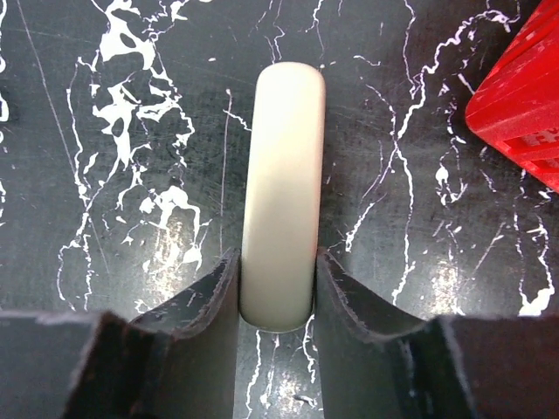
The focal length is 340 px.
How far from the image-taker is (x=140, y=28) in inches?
6.63

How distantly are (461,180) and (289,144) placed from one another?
97mm

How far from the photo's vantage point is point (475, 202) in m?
0.171

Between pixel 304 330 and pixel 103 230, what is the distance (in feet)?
0.376

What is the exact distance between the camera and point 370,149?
17.0cm

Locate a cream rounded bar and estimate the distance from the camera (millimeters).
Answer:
[281,175], 127 millimeters

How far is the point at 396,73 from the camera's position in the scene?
0.168 metres

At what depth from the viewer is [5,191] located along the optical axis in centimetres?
17.3

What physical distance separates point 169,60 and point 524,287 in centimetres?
21.3

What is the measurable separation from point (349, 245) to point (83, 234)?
0.136 meters

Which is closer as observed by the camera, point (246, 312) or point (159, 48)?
point (246, 312)

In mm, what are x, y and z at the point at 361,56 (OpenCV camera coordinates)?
(39, -78, 168)

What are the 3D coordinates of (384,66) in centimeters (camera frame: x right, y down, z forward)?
(5.0, -7.3, 16.8)

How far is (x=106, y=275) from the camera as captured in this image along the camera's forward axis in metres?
0.174

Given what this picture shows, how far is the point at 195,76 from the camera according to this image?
0.169 m

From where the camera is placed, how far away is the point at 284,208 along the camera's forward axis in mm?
126

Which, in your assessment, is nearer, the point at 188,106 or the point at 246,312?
the point at 246,312
